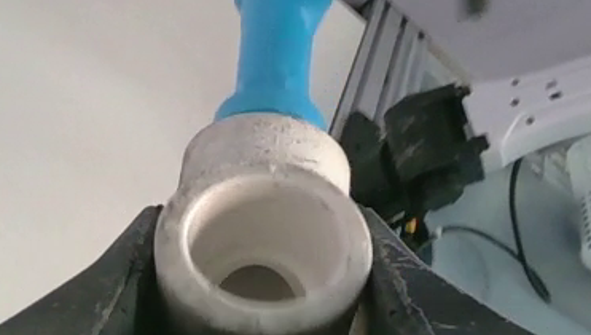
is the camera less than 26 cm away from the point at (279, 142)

Yes

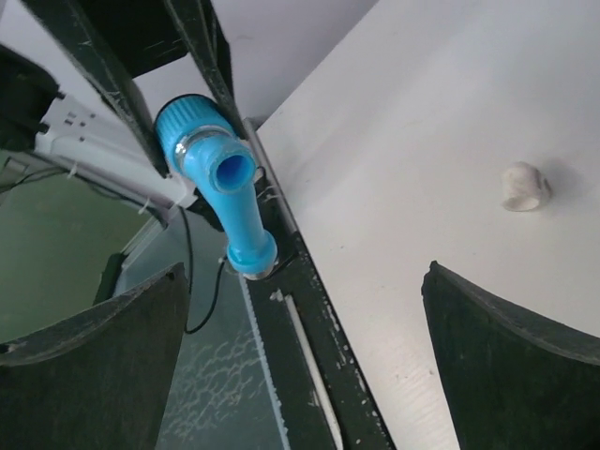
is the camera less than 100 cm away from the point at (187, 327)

Yes

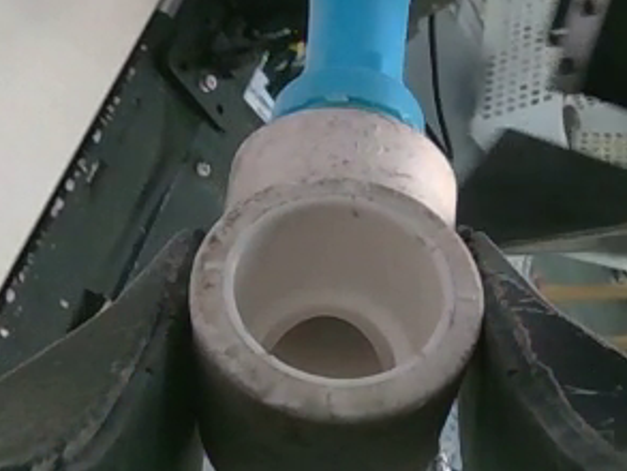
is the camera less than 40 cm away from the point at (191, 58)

No

